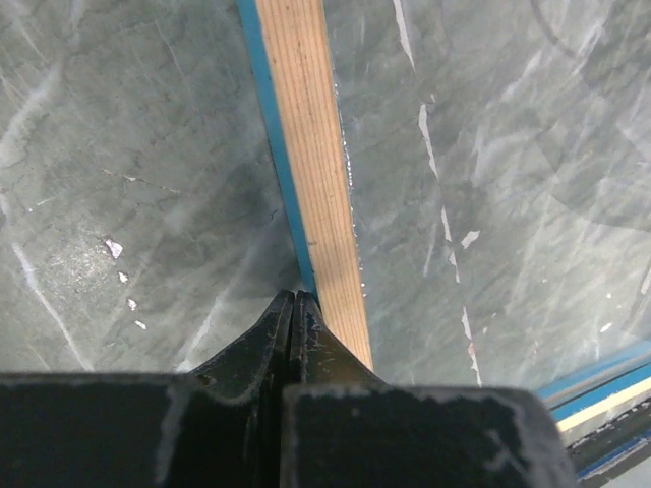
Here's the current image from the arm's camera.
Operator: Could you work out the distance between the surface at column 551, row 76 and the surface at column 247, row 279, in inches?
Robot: approx. 4.8 inches
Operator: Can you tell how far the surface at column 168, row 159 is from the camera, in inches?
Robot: approx. 4.6 inches
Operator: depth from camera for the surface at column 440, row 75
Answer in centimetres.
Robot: approx. 13.3 centimetres
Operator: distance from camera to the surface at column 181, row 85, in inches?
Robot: approx. 4.3 inches
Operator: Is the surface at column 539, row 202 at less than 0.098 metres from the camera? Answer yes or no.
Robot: no
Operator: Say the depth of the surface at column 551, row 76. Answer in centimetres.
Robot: approx. 14.9 centimetres
